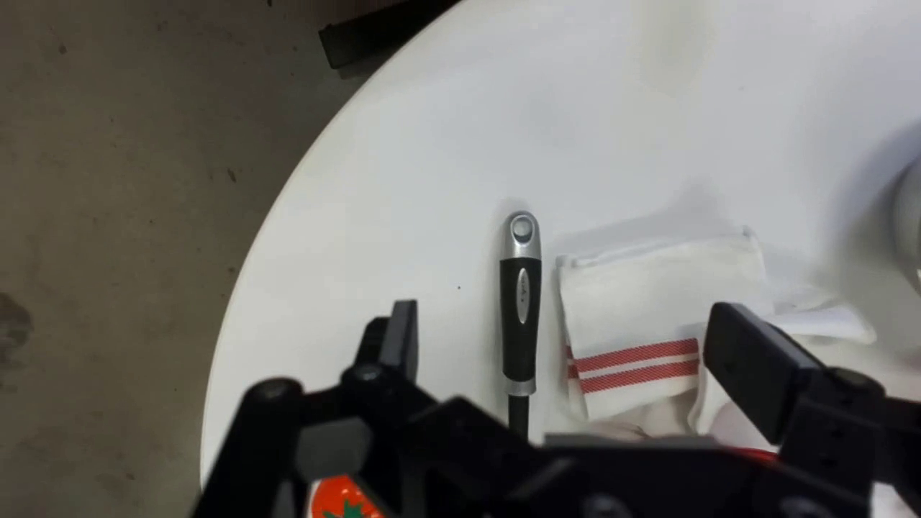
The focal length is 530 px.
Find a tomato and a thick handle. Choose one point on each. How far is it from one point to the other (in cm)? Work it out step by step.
Tomato: pixel (343, 495), depth ≈ 38.7 cm
Thick handle: pixel (519, 270), depth ≈ 37.1 cm
Gap in the image plane ≈ 20.8 cm
Depth gap = 38.7 − 37.1 = 1.6 cm
Total distance = √(gap in the image plane² + depth gap²) = √(20.8² + 1.6²) = 20.9 cm
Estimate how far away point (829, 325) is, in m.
0.351
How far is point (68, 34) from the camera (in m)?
1.099
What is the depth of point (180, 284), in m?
1.187
